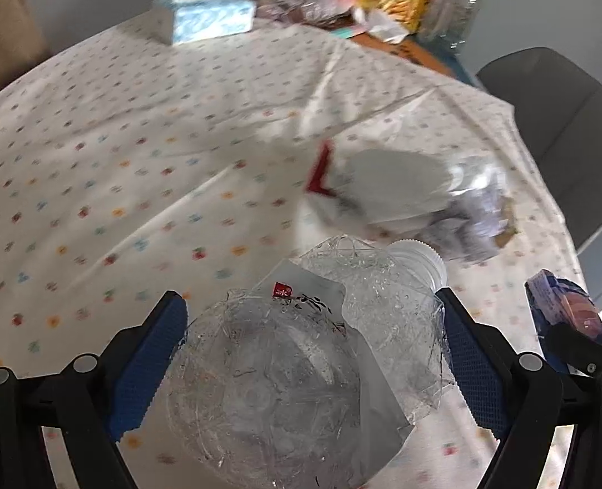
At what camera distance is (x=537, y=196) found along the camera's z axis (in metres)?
0.339

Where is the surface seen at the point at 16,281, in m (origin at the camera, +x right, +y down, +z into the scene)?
(-0.174, 0.029, 0.156)

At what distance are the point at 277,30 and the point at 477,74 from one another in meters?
0.511

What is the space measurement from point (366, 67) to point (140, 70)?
1.071ft

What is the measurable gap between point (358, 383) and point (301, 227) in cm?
14.3

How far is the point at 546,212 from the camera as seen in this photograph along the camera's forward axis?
1.065 ft

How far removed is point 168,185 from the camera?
232 mm

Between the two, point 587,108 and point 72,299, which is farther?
point 587,108

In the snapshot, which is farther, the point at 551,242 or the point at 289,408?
the point at 551,242

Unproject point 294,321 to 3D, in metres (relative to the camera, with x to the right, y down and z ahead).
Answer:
(-0.002, 0.025, 0.109)

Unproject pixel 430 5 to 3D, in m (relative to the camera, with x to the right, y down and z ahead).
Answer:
(0.318, -0.569, 0.635)

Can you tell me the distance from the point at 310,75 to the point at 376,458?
41.7 centimetres

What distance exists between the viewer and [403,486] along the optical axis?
0.140m

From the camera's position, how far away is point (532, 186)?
35.0 cm

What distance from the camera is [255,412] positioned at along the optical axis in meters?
0.100

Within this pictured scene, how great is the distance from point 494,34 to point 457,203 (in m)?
0.955

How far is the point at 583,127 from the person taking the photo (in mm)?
541

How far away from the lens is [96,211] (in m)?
0.203

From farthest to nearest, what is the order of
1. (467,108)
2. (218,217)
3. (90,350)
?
(467,108) > (218,217) > (90,350)

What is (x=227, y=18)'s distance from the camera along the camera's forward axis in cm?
40.8

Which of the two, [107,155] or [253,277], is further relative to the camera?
[107,155]

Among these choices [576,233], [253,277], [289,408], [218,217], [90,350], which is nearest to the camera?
[289,408]

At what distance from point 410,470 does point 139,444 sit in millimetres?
136
